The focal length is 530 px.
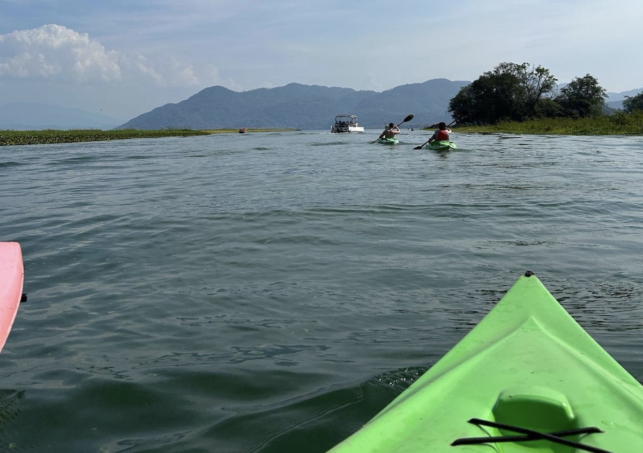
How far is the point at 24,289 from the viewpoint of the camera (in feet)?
17.5

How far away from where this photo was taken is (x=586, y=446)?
71.9 inches

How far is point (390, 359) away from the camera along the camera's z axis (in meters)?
3.57

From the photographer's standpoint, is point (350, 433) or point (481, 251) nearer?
point (350, 433)

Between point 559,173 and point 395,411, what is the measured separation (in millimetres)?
13012

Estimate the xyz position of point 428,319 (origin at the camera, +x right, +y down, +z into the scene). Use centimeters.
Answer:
(87, 76, 429)

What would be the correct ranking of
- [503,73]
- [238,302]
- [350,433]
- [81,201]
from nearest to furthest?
[350,433] < [238,302] < [81,201] < [503,73]

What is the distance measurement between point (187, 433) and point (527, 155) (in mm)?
18804

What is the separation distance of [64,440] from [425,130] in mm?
64053

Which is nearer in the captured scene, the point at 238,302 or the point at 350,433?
the point at 350,433

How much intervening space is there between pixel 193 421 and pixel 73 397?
86 cm

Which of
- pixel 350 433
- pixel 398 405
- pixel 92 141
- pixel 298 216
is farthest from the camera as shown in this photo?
pixel 92 141

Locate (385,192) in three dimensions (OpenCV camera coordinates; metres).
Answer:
(1.31, -0.69, 10.78)

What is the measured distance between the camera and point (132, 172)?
16.2 metres

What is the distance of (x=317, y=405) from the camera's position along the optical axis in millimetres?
3053

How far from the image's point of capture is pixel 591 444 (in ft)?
6.14

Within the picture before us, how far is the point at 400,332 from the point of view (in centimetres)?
405

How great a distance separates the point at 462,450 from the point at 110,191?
1170 centimetres

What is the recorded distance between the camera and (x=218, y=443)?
2734 mm

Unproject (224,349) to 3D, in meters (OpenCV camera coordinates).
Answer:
(-0.72, 0.91, 3.88)

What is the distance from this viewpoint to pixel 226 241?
23.1ft

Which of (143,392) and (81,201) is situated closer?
(143,392)

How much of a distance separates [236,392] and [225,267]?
2.74 m
